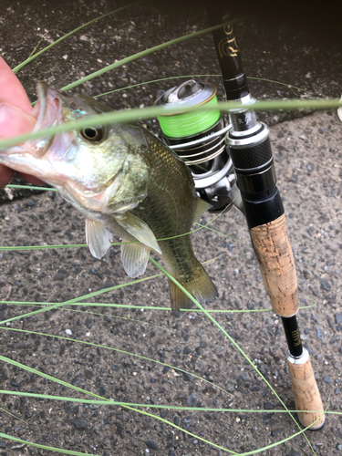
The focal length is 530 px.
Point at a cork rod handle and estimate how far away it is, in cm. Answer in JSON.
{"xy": [276, 264], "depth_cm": 44.6}
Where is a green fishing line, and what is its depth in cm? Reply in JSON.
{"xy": [189, 122], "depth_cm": 42.3}
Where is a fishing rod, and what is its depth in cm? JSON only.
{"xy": [246, 188], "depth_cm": 40.3}
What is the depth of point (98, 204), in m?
0.336
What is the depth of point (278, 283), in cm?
45.2
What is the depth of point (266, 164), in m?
0.389
